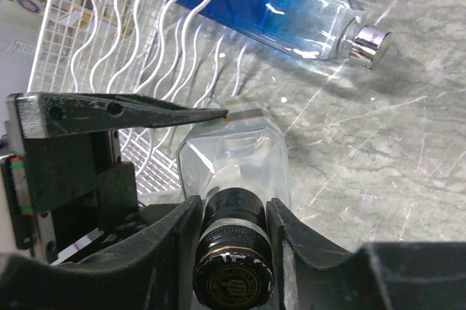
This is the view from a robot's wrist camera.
Input: How distant is the blue bottle at <294, 23> from the gripper fingertips (inches)?
Output: ~9.6 inches
